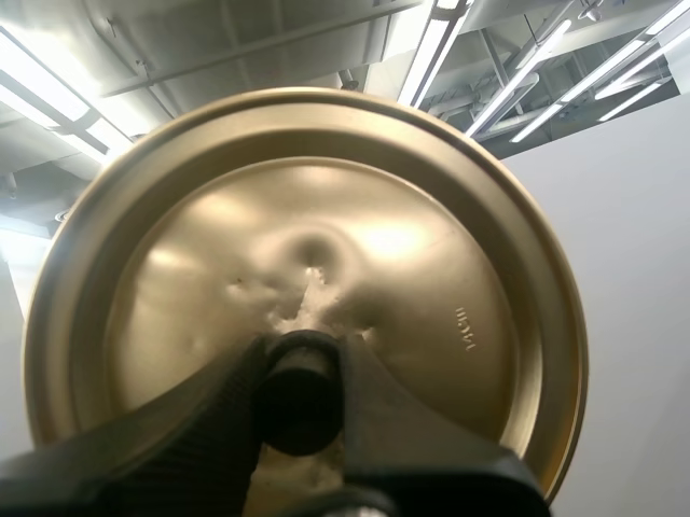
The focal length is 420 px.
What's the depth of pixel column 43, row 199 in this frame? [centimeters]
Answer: I'd say 318.4 centimeters.
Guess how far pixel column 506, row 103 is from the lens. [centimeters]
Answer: It's 454.5 centimeters away.
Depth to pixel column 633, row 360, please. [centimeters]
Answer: 55.5 centimeters or so.
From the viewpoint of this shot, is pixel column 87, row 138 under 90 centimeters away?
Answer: no
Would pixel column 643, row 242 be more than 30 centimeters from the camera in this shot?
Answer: yes
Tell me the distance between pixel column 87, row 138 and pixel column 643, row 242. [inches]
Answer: I get 94.9 inches.
